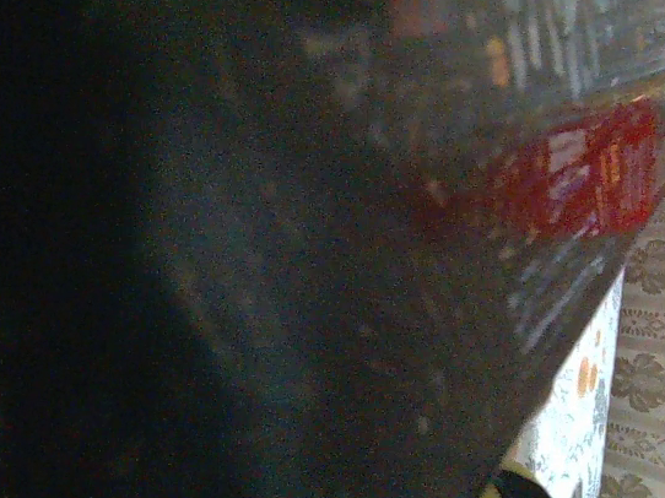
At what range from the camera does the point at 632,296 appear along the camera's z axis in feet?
1.97

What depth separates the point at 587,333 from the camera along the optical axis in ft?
1.47

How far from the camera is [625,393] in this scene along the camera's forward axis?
582 millimetres

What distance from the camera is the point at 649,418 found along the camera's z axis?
1.842 ft

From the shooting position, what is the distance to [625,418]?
22.70 inches

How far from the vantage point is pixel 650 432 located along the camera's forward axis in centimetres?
55.8
